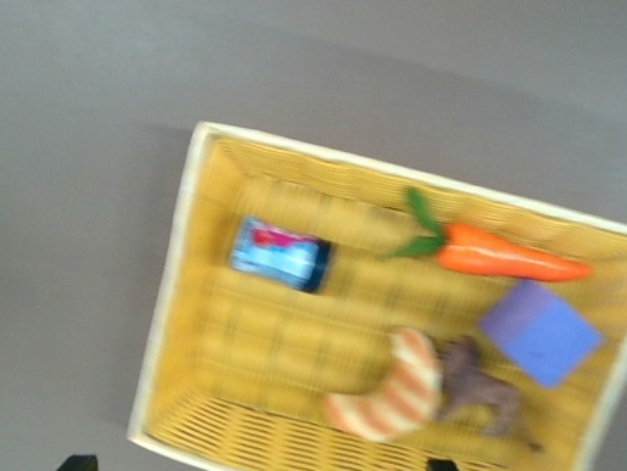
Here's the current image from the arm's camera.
What's the z-distance of the spot at (548, 94) from the camera? Answer in cm. Leave out the unit.
48
I'd like the distance from the camera to the spot at (554, 160). Answer in cm. Leave out the unit.
49
Quick one: depth of the spot at (323, 432)? Answer in cm. Leave out the unit.
52
depth of the spot at (66, 309)
Answer in cm. Leave out the unit.
50
i need the depth for the spot at (405, 63)
Answer in cm. Leave out the unit.
48
Please tell me the depth of the spot at (145, 431) as seen from the camera. Answer in cm. Leave out the unit.
47
I'm wondering how far the spot at (554, 160) is from the spot at (548, 94). Answer in cm. Leave out the unit.
6
